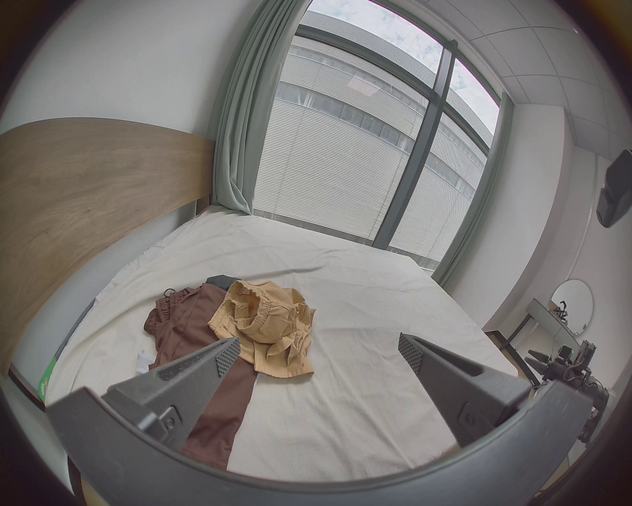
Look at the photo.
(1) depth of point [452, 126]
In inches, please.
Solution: Point [452, 126] sits 47.3in from the camera.
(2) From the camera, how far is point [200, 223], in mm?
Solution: Looking through the camera, point [200, 223] is about 855mm away.
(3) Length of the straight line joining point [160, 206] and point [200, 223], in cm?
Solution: The straight-line distance between point [160, 206] and point [200, 223] is 26.8cm.
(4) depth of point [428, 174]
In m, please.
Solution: The range from the camera to point [428, 174] is 1.388m.
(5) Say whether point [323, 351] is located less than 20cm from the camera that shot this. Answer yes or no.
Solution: no
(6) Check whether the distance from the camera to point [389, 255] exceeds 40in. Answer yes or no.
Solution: yes
